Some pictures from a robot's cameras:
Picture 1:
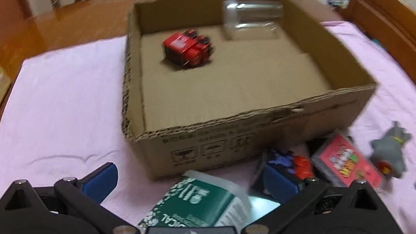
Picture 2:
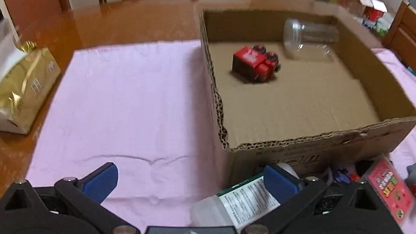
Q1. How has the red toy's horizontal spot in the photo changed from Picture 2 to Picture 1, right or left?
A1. left

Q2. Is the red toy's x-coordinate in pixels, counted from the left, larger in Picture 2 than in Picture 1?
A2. yes

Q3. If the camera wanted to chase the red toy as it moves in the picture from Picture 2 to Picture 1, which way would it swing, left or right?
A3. left

